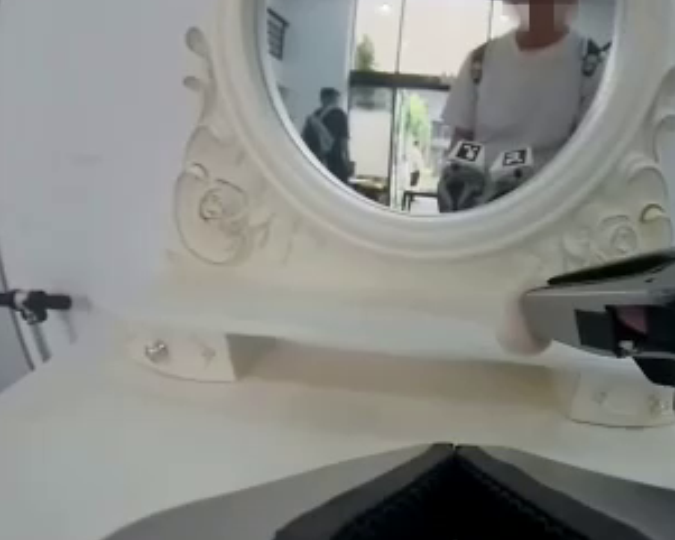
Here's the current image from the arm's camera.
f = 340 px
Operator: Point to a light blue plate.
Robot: I don't see any light blue plate in this image.
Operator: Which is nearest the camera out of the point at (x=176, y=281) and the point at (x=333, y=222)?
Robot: the point at (x=333, y=222)
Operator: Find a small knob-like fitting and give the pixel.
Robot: (x=158, y=355)
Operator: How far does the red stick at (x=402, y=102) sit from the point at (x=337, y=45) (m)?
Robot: The camera can't see the red stick from here.
